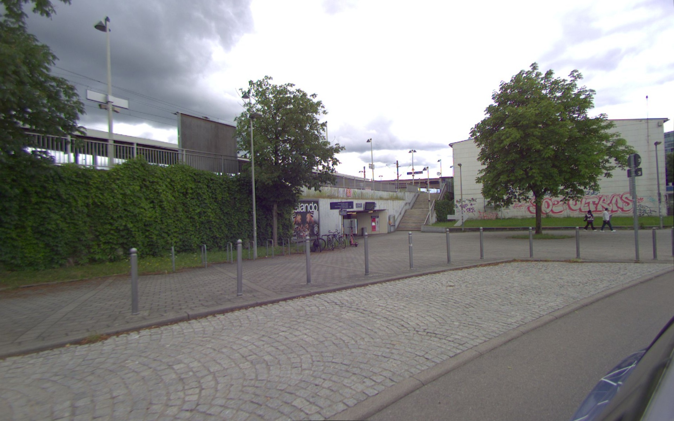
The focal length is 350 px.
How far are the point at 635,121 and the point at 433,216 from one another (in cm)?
2010

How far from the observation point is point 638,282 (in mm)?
6905

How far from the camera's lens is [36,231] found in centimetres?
1088

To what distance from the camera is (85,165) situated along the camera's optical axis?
41.5ft

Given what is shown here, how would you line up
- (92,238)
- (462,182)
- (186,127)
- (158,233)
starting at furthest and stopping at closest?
1. (462,182)
2. (186,127)
3. (158,233)
4. (92,238)

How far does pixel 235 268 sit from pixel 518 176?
19.2 meters

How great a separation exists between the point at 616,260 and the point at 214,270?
1152 centimetres

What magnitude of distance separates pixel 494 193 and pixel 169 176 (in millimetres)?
19679

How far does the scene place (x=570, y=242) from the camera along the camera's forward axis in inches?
678

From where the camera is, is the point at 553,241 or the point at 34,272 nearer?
the point at 34,272

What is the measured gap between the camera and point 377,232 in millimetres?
37644

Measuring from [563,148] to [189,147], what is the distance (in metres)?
21.9

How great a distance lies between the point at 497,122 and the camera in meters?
24.0

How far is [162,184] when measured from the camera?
14547mm

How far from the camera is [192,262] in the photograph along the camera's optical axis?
13.3 metres

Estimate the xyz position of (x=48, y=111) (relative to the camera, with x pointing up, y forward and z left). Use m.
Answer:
(2.68, 10.17, 8.27)

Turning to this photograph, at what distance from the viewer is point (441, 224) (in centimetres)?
3525

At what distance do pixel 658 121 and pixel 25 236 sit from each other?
147ft

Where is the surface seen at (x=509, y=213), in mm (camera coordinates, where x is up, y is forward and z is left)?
(-711, 37367, -18955)

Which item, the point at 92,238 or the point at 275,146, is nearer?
the point at 92,238

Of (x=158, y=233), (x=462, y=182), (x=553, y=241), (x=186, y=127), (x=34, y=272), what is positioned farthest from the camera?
(x=462, y=182)

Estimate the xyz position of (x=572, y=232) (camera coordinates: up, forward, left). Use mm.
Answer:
(-1735, 24473, -16812)

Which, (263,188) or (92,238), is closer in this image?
(92,238)
